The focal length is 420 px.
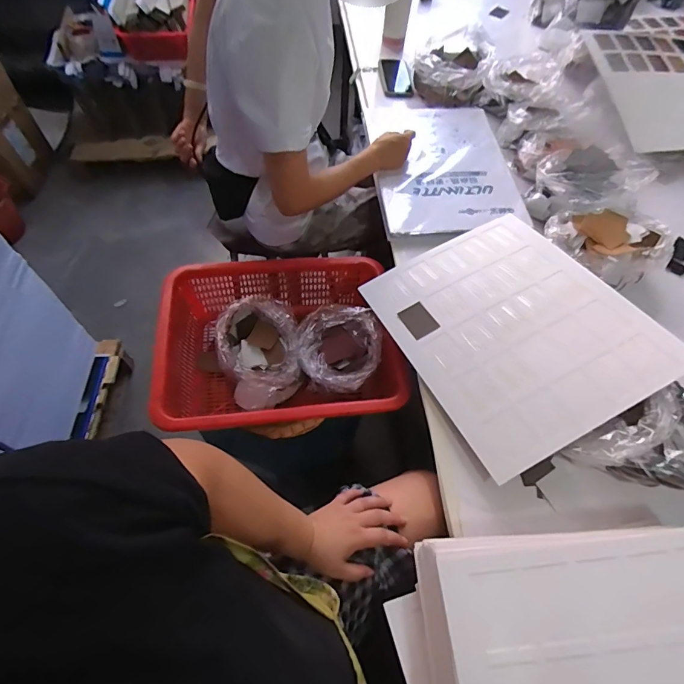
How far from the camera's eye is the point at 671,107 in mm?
1084

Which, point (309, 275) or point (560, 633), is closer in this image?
point (560, 633)

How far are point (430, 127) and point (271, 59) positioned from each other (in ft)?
1.769

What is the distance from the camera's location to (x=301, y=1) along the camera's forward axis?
606 mm

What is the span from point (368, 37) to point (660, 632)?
1.446 meters

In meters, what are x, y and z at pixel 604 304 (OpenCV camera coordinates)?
(0.421, -0.059, 0.672)

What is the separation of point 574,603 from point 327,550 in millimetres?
287

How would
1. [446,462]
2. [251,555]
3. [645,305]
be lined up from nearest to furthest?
[251,555] < [446,462] < [645,305]

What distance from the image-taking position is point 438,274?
78.6cm

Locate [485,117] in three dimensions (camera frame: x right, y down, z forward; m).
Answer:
(0.350, -0.547, 1.026)

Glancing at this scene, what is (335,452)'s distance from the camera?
3.661ft

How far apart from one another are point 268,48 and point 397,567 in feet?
2.451

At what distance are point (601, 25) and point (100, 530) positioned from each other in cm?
158.2

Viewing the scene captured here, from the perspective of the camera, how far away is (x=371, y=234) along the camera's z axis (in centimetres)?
99.1

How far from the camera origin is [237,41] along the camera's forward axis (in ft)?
1.891

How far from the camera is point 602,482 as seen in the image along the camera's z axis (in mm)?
637

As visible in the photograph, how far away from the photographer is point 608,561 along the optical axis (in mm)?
456

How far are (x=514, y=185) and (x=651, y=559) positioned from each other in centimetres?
75.5

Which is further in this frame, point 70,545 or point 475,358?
point 475,358

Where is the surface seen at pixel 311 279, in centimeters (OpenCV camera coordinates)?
(-6.9, -14.1, 94.7)

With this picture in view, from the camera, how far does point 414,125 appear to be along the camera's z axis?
1.021 meters

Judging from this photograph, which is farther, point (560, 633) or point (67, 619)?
point (560, 633)

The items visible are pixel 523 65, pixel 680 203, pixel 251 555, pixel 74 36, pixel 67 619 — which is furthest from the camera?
pixel 74 36
